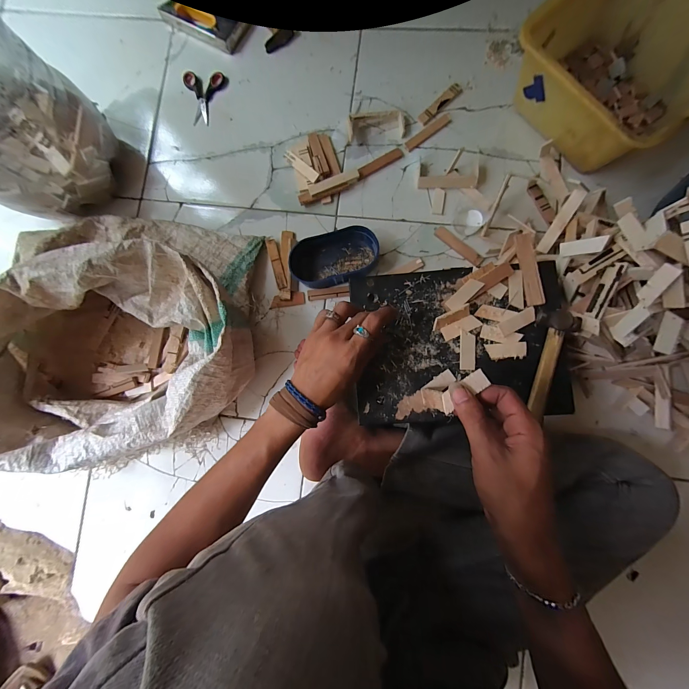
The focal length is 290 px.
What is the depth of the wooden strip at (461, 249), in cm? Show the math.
Opposite edges: (435, 228), (481, 263)
Physical size parallel to the image plane ~ 10.4 cm
Apparent size = sqrt((481 - 435)**2 + (263 - 228)**2) = 58 px
Depth = focal length * physical size / apparent size = 290 * 10.4 / 58 = 52.0 cm
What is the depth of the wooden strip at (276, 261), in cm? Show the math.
Opposite edges: (270, 238), (283, 290)
Physical size parallel to the image plane ~ 10.1 cm
Apparent size = sqrt((283 - 270)**2 + (290 - 238)**2) = 54 px
Depth = focal length * physical size / apparent size = 290 * 10.1 / 54 = 54.2 cm
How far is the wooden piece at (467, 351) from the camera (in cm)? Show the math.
Opposite edges: (468, 332), (467, 371)
Physical size parallel to the image plane ~ 5.3 cm
Apparent size = sqrt((468 - 467)**2 + (371 - 332)**2) = 39 px
Depth = focal length * physical size / apparent size = 290 * 5.3 / 39 = 39.4 cm
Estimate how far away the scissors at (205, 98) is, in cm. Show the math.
Opposite edges: (194, 73), (194, 125)
Physical size parallel to the image plane ~ 10.6 cm
Apparent size = 125 - 73 = 52 px
Depth = focal length * physical size / apparent size = 290 * 10.6 / 52 = 59.1 cm
